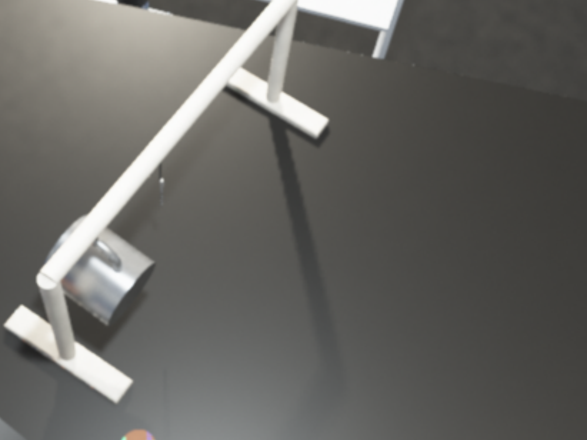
Q: More than 0.59 metres between the camera and the mug @ (104,275)?
1) No
2) Yes
A: 2
Q: How far does the camera sit from the spot at pixel (424,63)?
1) 8.53 metres
2) 15.66 metres
3) 2.53 metres
4) 4.64 metres
A: 3
Q: What depth does the camera see the spot at pixel (133,167) at?
1) 0.31 metres
2) 0.55 metres
3) 0.96 metres
4) 1.68 metres
A: 3
Q: Compute the depth of the spot at pixel (142,299) in camera coordinates.
1) 0.64 metres
2) 0.20 metres
3) 0.35 metres
4) 1.14 metres
A: 4
